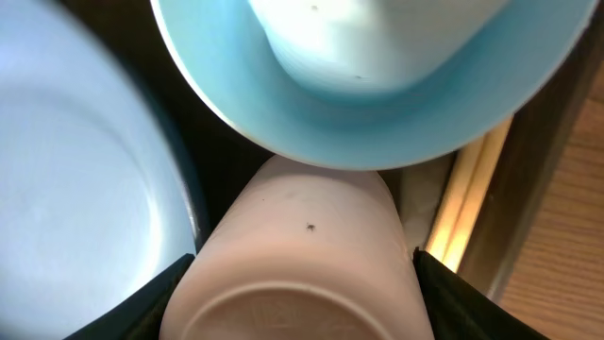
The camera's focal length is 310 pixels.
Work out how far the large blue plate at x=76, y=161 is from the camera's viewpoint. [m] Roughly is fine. Roughly 0.14 meters
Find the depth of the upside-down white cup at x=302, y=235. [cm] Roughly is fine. Roughly 7 centimeters
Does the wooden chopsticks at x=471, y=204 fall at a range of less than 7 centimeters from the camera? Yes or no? No
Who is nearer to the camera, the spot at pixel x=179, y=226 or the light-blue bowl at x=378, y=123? The light-blue bowl at x=378, y=123
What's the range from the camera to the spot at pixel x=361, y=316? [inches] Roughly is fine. Roughly 2 inches
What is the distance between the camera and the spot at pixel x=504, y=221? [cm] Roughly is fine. Roughly 13 centimeters
